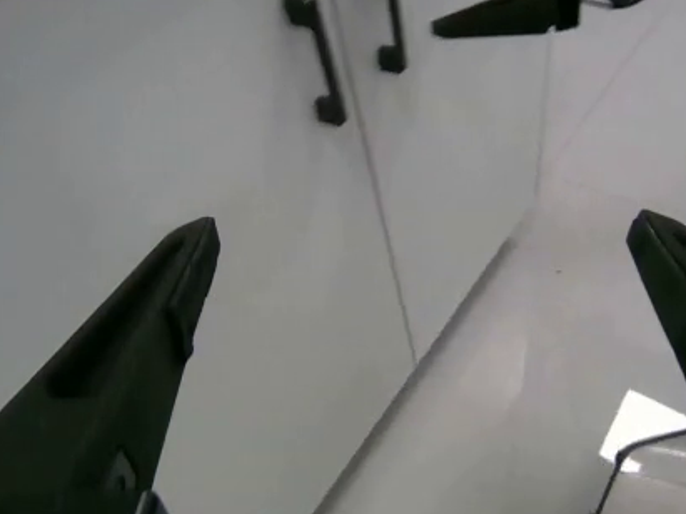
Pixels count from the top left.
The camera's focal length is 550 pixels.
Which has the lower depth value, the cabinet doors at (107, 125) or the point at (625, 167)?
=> the cabinet doors at (107, 125)
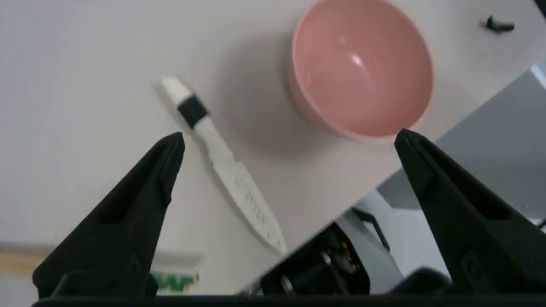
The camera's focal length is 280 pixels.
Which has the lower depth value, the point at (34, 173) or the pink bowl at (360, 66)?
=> the point at (34, 173)
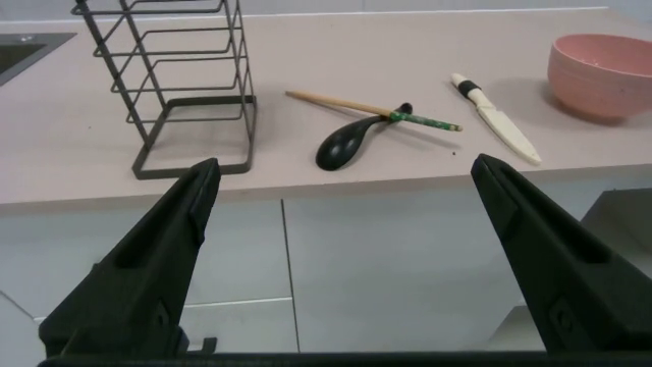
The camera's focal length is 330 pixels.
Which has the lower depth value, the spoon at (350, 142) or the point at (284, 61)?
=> the spoon at (350, 142)
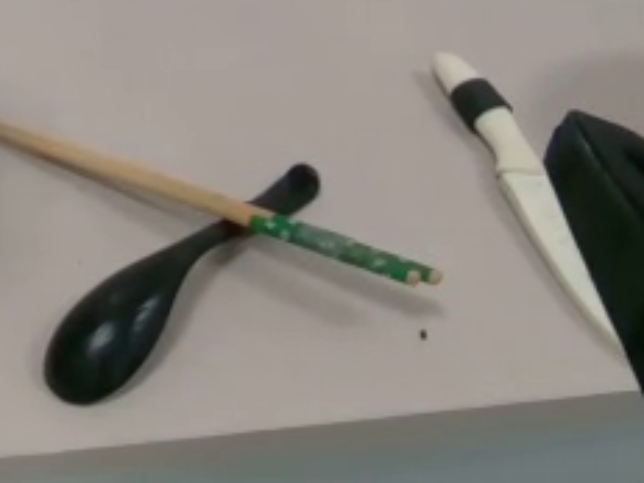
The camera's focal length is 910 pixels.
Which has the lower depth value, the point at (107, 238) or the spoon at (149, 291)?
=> the spoon at (149, 291)
